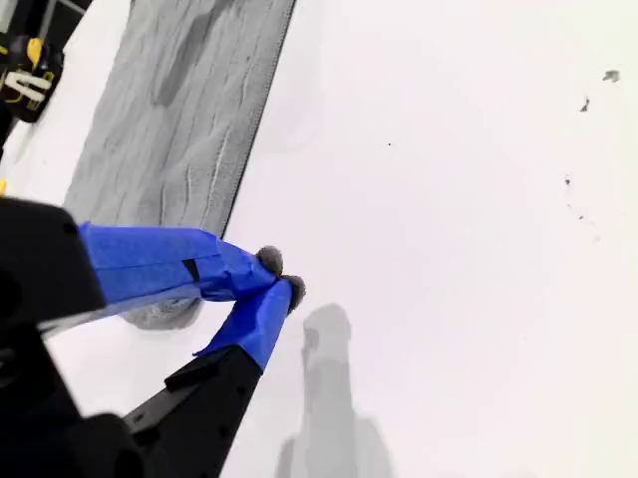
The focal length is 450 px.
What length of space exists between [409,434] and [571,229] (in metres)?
0.072

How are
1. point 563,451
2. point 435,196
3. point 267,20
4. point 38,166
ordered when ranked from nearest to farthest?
point 563,451 → point 435,196 → point 267,20 → point 38,166

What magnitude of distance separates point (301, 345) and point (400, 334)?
4.2 centimetres

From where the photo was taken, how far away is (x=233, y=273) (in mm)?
108

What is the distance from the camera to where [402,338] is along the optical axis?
0.459 ft

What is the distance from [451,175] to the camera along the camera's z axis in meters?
0.143

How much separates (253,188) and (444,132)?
0.095 meters

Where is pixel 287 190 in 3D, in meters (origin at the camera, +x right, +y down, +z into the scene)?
(-0.015, -0.021, 0.195)

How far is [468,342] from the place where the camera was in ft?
0.414

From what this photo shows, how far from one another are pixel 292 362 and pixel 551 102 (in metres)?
0.120

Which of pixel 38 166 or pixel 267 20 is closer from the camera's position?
pixel 267 20

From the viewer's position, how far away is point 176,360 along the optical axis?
0.688 feet

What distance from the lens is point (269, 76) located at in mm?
225

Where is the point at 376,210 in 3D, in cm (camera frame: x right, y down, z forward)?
(1.9, -1.0, 16.0)

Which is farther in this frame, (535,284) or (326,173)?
(326,173)

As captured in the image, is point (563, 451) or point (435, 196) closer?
point (563, 451)

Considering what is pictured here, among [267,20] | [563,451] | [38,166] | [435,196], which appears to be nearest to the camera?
[563,451]

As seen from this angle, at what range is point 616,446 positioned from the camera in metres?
0.098

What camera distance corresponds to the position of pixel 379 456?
13.5 cm

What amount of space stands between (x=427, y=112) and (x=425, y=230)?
43mm

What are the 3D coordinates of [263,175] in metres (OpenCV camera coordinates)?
(-0.027, -0.029, 0.209)

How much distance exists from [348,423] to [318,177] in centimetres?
9.4

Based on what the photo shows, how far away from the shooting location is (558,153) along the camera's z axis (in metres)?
0.123
